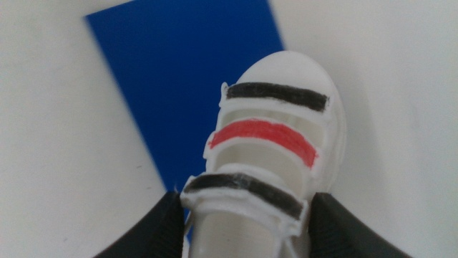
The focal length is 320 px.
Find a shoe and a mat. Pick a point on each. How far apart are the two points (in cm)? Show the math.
Shoe: pixel (275, 136), depth ~ 11.1 cm
Mat: pixel (179, 86), depth ~ 18.0 cm
Gap in the image plane ~ 5.0 cm
Depth gap = 18.0 - 11.1 = 6.9 cm
Straight-line distance = sqrt(gap in the image plane**2 + depth gap**2) = sqrt(5.0**2 + 6.9**2) = 8.5 cm
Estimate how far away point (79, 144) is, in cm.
17.0
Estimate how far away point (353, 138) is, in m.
0.216
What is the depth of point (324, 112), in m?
0.117
